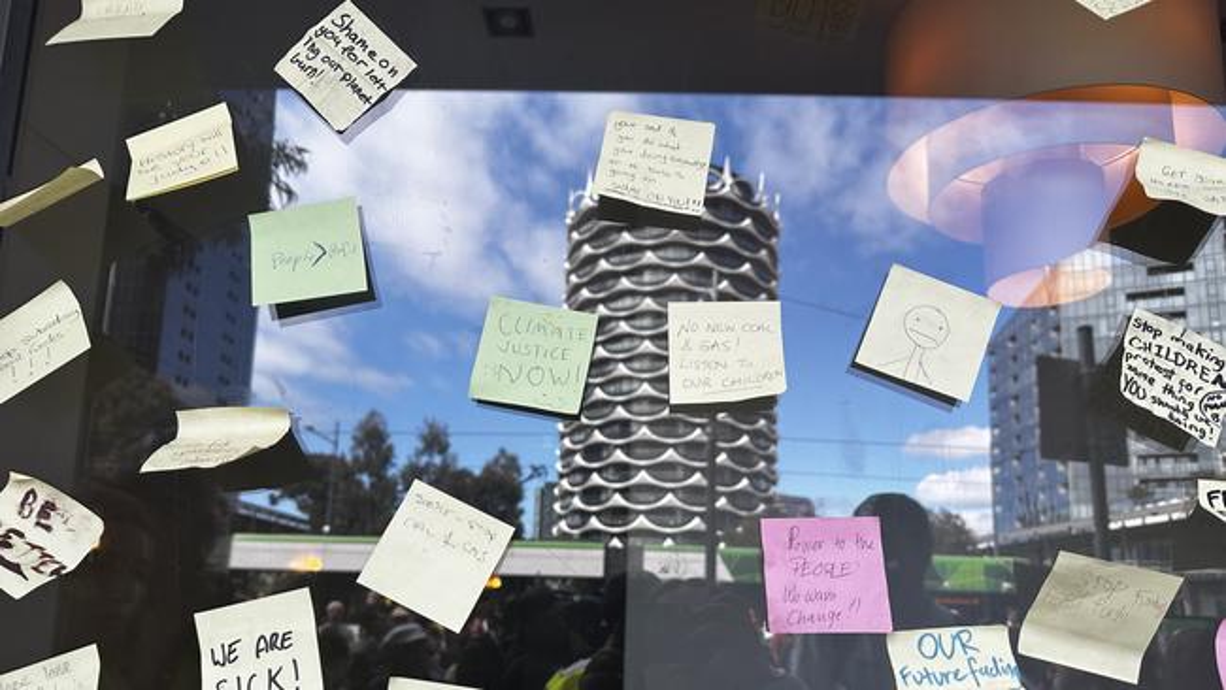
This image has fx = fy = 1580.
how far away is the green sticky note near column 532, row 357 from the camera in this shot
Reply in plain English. About 41.6in from the camera.
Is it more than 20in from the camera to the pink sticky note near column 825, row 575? yes
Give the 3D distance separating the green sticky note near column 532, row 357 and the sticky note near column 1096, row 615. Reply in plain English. ~15.6in
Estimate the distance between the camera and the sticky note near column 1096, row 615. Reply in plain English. 38.7in, roughly.
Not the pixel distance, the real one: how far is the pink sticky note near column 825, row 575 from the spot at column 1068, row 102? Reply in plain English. About 14.2in.
